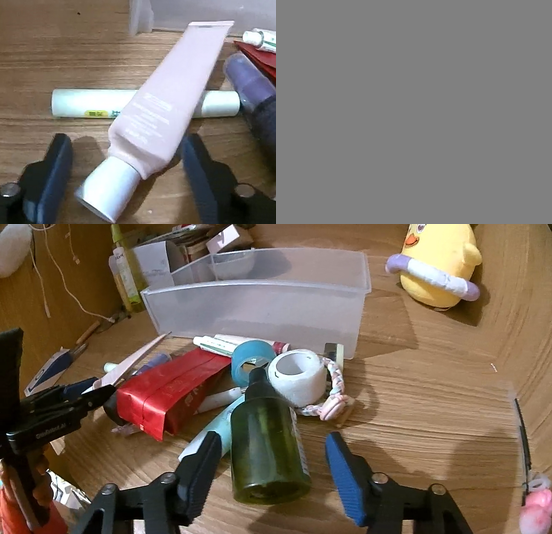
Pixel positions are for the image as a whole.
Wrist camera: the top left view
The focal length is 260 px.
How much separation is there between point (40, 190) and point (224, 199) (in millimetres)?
58

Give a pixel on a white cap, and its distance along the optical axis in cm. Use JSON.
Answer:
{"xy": [109, 188], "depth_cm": 10.1}

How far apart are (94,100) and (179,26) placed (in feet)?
0.350

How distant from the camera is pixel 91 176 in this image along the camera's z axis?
0.108 meters

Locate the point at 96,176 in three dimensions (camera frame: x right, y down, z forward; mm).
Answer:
(-17, 27, 105)

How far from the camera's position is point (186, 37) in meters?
0.157

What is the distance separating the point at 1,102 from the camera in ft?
0.469

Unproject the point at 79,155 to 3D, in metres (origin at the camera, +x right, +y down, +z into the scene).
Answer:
(-0.029, 0.023, 0.129)

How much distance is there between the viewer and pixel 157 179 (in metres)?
0.126

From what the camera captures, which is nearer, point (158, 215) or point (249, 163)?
point (158, 215)

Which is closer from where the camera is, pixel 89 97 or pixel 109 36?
pixel 89 97

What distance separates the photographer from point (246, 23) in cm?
20.1

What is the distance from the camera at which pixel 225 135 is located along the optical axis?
0.481 feet

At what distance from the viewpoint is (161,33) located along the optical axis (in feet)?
0.668

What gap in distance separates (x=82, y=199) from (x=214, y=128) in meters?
0.087

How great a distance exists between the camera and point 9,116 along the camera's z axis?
13.8 cm

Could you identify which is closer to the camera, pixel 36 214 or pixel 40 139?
pixel 36 214

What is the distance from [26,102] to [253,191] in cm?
12.8
